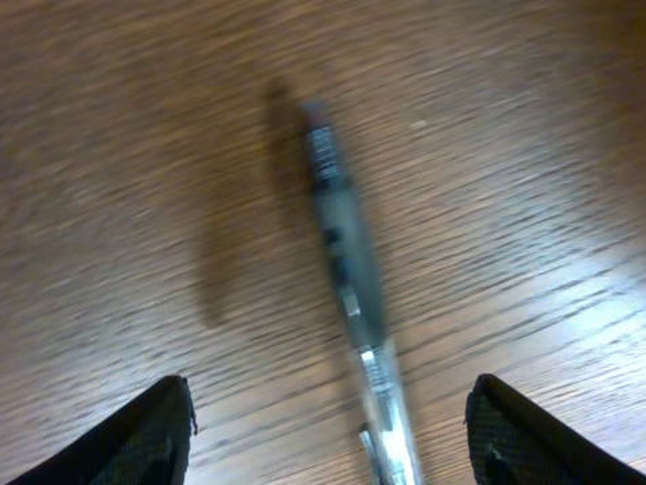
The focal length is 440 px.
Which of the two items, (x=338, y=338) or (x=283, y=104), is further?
(x=338, y=338)

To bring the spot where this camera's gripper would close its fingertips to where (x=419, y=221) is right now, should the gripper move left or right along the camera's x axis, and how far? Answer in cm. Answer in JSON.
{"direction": "right", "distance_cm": 2.1}

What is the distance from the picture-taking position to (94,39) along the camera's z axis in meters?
0.083

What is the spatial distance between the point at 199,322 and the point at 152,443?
35mm

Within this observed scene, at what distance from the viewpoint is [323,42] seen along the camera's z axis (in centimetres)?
8.7

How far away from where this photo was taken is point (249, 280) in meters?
0.105

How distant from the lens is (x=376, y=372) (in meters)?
0.114

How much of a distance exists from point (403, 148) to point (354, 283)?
32mm

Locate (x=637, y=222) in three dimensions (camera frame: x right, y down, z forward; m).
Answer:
(0.082, -0.005, 0.110)

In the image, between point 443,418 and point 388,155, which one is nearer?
point 388,155

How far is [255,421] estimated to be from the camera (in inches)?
4.78

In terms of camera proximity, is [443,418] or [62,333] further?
[443,418]

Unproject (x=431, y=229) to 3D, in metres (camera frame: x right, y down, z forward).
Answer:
(0.026, -0.003, 0.105)

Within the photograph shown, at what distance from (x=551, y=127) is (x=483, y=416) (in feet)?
0.216

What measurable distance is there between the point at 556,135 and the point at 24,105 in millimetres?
113

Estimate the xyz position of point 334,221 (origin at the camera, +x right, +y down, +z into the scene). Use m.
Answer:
(0.003, -0.004, 0.093)

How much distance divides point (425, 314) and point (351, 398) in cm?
3.2

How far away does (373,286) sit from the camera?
0.103 meters

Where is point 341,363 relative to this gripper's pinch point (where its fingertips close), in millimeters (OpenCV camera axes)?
(3, -2, 22)

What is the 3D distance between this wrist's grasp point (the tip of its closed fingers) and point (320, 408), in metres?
0.030

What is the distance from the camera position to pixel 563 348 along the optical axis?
123 mm

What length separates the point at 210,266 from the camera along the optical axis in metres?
0.103

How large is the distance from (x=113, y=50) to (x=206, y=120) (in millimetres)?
21

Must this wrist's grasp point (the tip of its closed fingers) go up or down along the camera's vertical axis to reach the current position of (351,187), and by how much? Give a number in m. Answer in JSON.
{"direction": "up", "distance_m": 0.046}

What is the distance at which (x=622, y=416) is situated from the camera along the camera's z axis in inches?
5.40
